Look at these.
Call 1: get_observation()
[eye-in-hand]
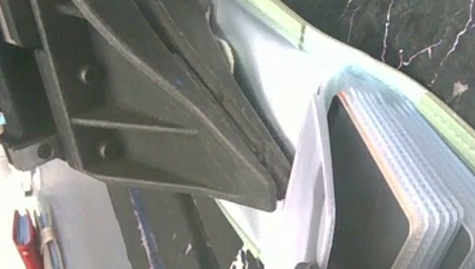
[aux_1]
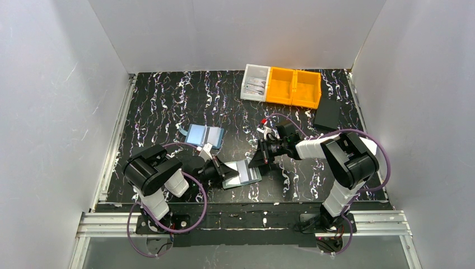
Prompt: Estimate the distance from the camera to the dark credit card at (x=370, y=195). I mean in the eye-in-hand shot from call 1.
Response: roughly 0.129 m

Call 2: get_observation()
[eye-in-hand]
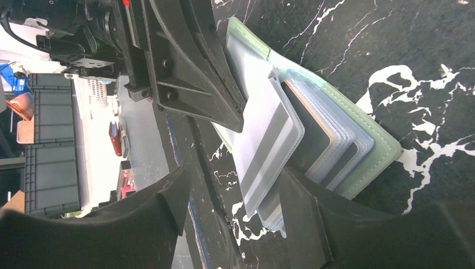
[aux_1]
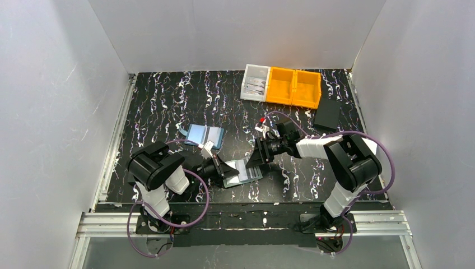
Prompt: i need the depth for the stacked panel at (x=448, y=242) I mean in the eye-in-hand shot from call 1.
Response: roughly 0.112 m

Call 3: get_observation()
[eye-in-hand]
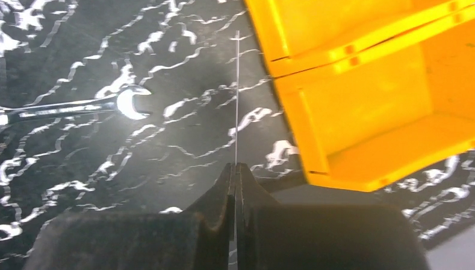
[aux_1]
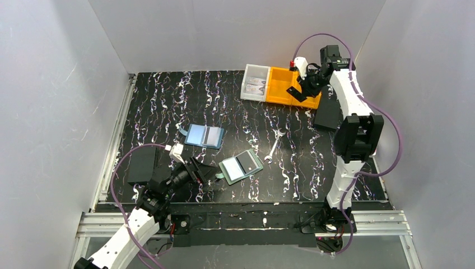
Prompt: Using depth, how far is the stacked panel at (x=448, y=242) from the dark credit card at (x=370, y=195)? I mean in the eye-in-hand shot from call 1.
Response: roughly 0.023 m

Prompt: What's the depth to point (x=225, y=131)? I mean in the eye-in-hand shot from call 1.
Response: roughly 0.183 m

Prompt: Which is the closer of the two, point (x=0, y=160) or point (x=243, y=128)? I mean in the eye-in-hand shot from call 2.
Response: point (x=243, y=128)

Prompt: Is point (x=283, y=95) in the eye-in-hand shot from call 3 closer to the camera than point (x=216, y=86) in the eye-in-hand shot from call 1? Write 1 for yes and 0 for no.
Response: 0

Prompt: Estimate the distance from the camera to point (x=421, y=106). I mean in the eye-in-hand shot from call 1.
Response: roughly 0.143 m

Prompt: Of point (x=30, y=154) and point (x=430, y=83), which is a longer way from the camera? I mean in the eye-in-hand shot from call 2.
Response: point (x=30, y=154)

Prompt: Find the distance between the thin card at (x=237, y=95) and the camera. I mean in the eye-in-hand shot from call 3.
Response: roughly 0.285 m

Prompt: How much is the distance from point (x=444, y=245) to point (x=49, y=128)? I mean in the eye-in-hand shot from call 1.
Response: roughly 0.160 m

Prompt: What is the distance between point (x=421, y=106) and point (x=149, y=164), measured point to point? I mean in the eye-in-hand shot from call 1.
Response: roughly 0.111 m

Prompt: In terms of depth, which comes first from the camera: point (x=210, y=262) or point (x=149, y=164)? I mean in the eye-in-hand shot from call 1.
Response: point (x=149, y=164)

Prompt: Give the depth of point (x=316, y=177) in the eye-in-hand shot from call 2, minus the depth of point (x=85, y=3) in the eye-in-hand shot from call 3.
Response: -0.128 m

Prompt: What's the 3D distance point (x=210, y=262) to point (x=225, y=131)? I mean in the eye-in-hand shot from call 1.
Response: roughly 0.154 m

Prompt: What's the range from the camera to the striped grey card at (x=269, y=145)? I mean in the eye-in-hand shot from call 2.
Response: roughly 0.150 m

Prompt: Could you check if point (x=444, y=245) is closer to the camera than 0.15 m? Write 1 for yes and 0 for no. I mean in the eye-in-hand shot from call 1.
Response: 1

